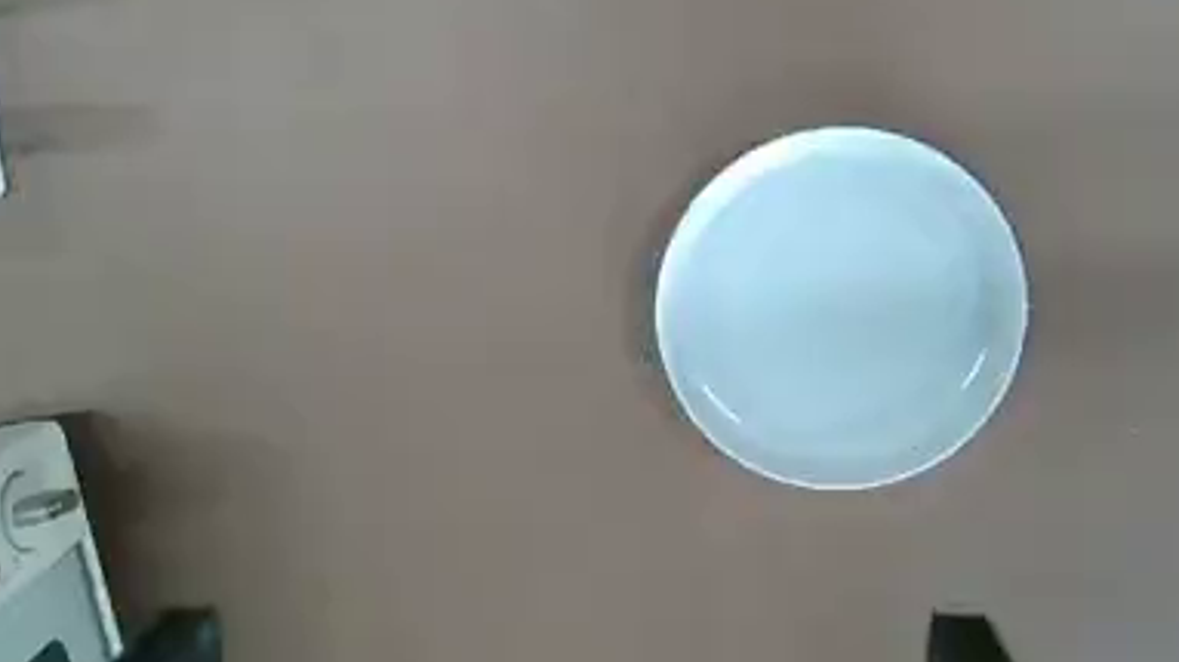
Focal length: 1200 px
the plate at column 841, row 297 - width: 18.5 cm
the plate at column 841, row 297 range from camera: 61.3 cm
